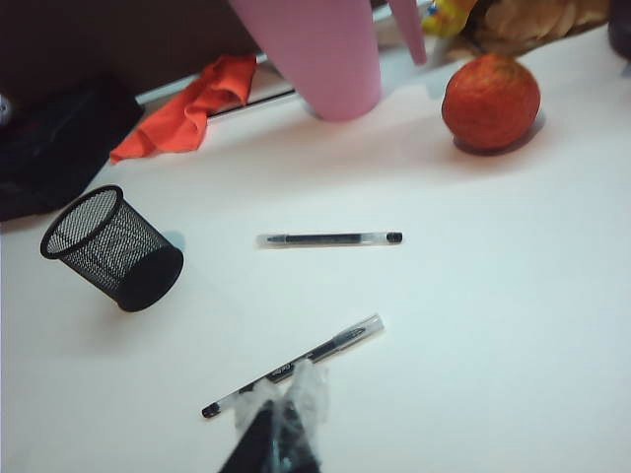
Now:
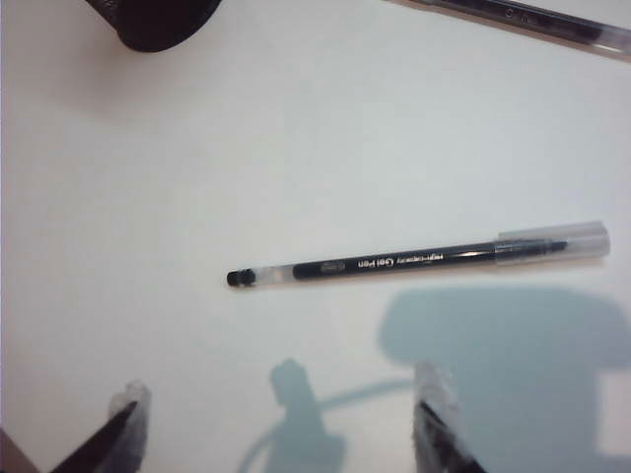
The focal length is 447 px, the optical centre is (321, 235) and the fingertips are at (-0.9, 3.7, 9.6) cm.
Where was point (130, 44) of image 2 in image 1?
[126, 307]
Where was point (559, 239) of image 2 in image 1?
[360, 326]
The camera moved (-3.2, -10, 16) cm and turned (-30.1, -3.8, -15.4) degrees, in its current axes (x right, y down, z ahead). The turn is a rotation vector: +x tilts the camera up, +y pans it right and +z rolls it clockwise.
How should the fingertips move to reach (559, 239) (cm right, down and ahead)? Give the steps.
Same point in image 1: (360, 326)
Lens distortion: small
Corrected for the turn = (360, 326) rotated by (30.1, 3.8, 15.4) degrees = (398, 99)
Parallax in x = 398 - 559 = -161 px
Pixels from centre = 398 - 321 = 77 px
Depth = (focal length * move right - pixels from centre * move ahead) / parallax = (447 * (-3.2) - 77 * 16) / (-161) = (-1430.4 - 1232) / (-161) = -2662.4 / (-161) = 16.5 cm
Right of the camera = (x - centre x) * depth / focal length = (559 - 321) * 16.5 / 447 = 8.8 cm
Down from the camera = (y - centre y) * depth / focal length = (239 - 235) * 16.5 / 447 = 0.1 cm
Offset = (right, down, depth) - fingertips = (8.8, 0.1, 16.5) - (-0.9, 3.7, 9.6) = (9.7, -3.6, 6.9) cm
Would closing now pinch that exact spot? no
